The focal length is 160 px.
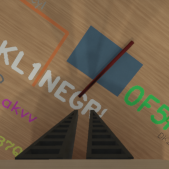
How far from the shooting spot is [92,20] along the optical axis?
15.3cm

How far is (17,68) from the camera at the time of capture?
172mm

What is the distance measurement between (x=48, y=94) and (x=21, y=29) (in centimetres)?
7.1

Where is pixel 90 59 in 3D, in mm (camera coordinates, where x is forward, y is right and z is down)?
(163, 6, -26)

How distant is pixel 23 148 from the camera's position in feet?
0.653

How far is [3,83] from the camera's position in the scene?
0.178 m

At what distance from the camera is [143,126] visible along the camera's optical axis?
0.593 ft

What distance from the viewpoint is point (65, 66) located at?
0.549ft

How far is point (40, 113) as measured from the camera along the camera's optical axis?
0.185 meters

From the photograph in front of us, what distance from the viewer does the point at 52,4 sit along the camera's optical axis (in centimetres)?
15.1

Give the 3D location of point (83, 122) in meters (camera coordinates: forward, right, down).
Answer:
(0.184, -0.001, 0.042)

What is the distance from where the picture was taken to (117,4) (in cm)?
14.7

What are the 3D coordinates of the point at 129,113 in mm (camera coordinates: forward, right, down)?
(177, 50, 32)

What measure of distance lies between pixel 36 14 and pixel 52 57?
4.3cm
